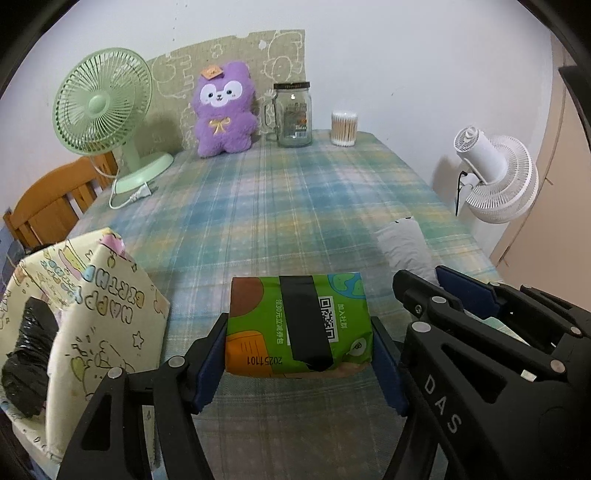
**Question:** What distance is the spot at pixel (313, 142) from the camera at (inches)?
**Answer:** Its depth is about 17.9 in.

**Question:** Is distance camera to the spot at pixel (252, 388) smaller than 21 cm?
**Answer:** yep

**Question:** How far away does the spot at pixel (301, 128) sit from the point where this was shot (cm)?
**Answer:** Its depth is about 40.4 cm.

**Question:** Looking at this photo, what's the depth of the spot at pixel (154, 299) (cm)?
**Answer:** The spot at pixel (154, 299) sits about 15.9 cm away.

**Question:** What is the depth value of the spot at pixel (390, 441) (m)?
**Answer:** 0.107 m.

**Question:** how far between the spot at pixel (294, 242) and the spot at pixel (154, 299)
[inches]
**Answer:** About 5.9 in apart.

